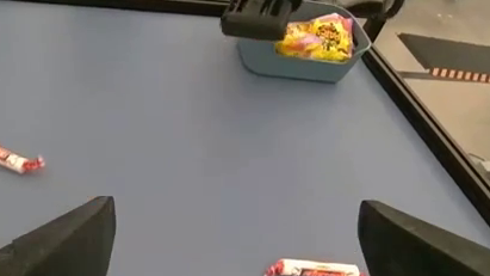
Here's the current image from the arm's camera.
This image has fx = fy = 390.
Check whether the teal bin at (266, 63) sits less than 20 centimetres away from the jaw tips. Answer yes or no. No.
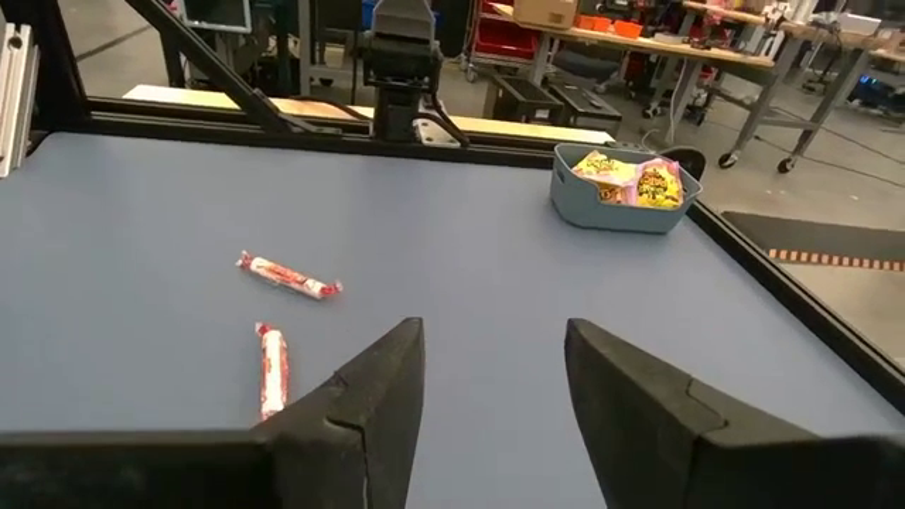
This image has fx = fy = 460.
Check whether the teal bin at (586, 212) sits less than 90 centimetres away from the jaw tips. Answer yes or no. Yes.
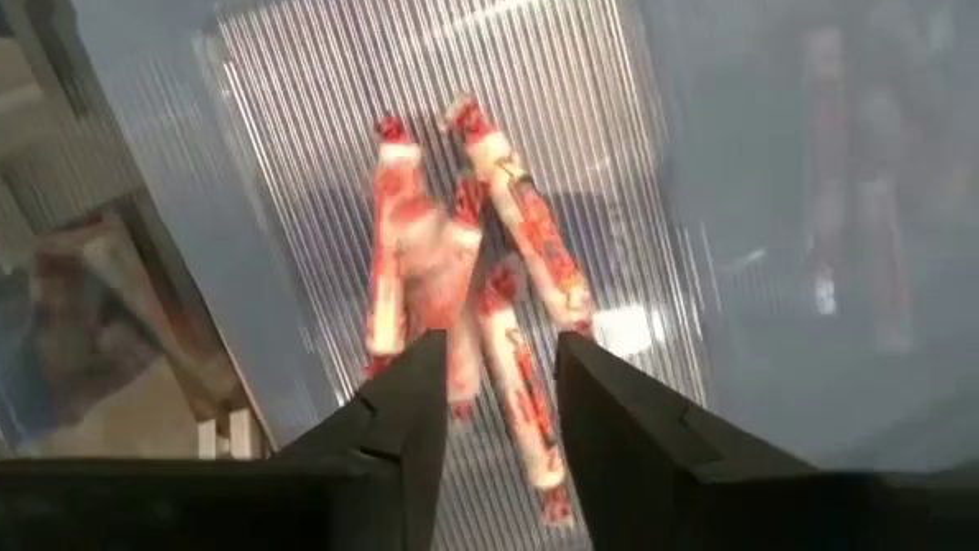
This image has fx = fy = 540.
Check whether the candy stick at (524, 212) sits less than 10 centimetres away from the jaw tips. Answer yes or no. Yes.
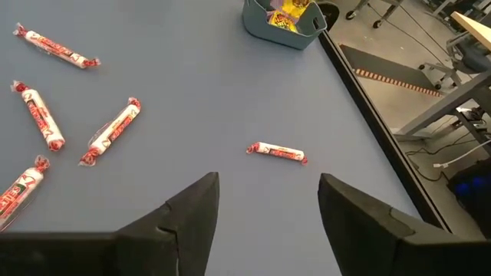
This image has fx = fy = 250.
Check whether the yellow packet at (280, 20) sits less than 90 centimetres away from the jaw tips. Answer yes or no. Yes.
